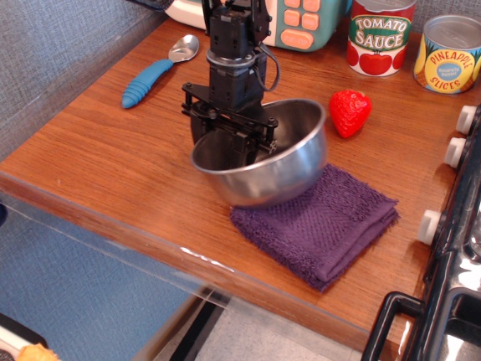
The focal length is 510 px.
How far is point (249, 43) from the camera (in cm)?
40.5
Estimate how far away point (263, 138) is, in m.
0.429
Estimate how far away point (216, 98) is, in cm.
42.9
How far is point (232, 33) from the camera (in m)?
0.393
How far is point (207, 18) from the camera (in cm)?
40.3
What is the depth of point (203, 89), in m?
0.460
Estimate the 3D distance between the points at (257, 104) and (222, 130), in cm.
3.9
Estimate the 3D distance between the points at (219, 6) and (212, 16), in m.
0.033
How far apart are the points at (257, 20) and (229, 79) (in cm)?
5.2
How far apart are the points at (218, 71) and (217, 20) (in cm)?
4.2
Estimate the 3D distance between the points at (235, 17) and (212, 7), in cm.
3.1
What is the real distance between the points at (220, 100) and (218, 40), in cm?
5.1
